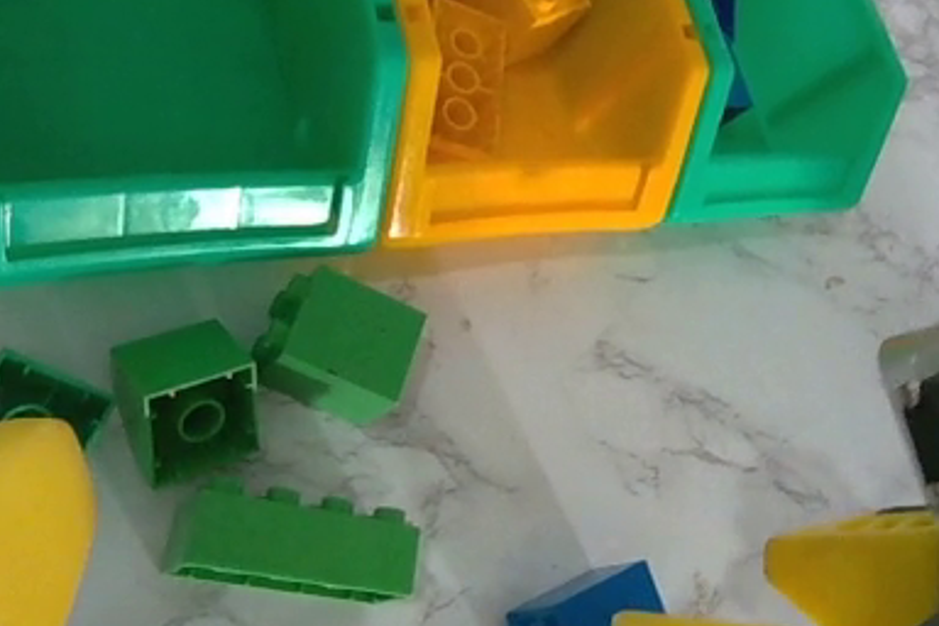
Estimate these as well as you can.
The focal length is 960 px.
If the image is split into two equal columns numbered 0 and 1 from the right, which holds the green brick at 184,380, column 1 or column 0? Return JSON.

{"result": "column 1"}

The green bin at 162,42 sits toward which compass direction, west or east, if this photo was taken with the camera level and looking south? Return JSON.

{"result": "east"}

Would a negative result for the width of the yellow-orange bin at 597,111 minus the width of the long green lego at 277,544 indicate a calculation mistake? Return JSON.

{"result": "yes"}

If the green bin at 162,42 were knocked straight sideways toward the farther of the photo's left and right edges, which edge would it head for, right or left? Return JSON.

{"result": "right"}

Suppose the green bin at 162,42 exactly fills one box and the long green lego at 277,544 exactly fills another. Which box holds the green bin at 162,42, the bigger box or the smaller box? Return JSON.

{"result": "the bigger box"}

